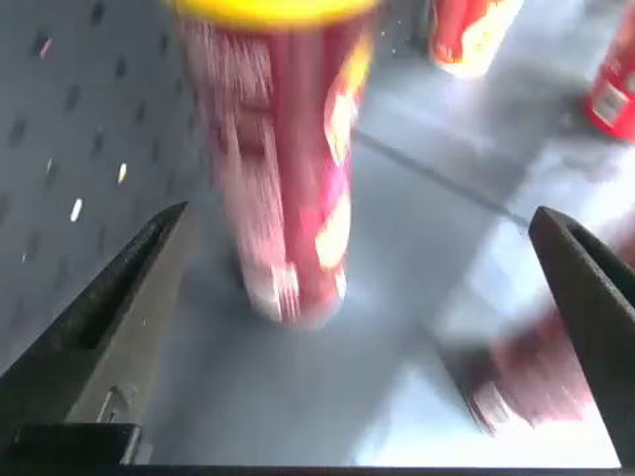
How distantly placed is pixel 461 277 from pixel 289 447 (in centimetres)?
15.6

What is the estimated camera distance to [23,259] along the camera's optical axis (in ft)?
0.68

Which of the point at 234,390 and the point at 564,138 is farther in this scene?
the point at 564,138

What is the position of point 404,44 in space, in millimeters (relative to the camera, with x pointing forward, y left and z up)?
(440, -88, 196)

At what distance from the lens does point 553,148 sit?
37.7 cm

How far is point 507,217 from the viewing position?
0.33 m

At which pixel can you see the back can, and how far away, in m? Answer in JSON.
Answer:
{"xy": [289, 172], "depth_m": 0.164}

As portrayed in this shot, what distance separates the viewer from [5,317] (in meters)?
0.21

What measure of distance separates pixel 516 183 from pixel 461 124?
7.5 centimetres

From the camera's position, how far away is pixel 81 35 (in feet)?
0.59

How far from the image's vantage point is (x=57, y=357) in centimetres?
7.4

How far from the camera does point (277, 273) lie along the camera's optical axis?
0.729ft

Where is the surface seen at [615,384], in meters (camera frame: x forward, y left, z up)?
(0.083, -0.059, -0.029)

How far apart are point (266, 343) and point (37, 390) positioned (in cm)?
19.5

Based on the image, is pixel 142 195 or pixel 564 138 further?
pixel 564 138

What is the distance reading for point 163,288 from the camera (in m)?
0.10

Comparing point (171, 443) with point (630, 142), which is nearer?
point (171, 443)

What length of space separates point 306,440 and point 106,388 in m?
0.18
